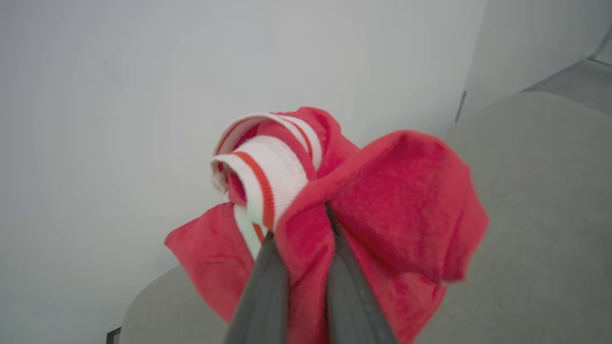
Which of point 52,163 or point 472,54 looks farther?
point 472,54

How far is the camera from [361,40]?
41.6cm

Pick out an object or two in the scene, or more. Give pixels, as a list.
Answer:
- garment (397, 201)

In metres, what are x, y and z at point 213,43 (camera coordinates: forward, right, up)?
(0.336, -0.136, 0.190)

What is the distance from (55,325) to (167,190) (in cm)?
52.7

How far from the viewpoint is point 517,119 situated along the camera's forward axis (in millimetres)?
529

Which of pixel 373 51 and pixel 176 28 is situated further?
pixel 373 51

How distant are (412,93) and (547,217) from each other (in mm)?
347

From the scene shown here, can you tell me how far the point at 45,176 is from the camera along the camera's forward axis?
380mm

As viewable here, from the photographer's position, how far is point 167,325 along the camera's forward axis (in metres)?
0.408

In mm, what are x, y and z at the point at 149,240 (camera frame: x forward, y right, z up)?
(561, -376, -165)

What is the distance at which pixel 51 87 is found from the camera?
301 millimetres

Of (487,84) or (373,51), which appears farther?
(487,84)

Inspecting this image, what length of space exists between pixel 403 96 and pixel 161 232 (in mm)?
652

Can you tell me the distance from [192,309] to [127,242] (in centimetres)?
26.4

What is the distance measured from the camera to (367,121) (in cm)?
55.7

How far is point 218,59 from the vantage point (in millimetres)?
353

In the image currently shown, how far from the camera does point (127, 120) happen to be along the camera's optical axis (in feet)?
1.201
